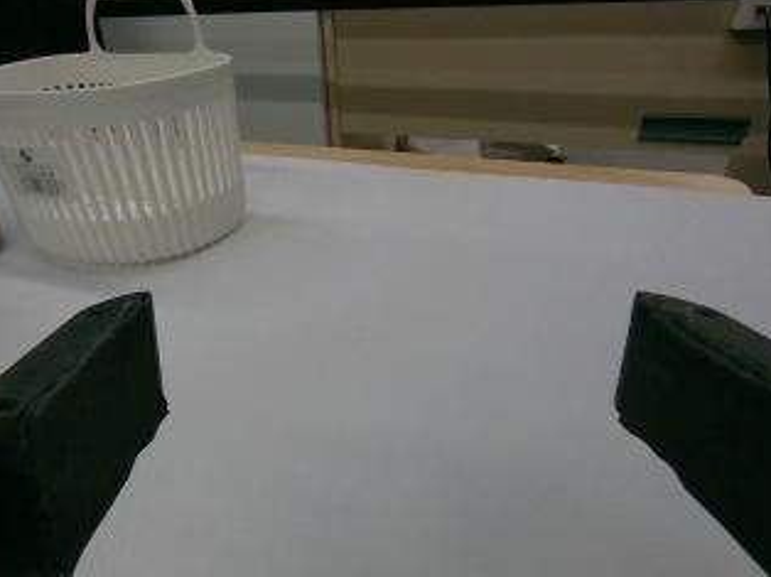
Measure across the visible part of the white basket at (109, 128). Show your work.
Real span ≈ 14.1 cm
Opposite edges: (2, 185), (231, 78)
Span in the image = √((231 - 2)² + (185 - 78)²) = 253 px
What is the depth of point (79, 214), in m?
0.287
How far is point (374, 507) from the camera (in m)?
0.165
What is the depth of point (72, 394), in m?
0.069
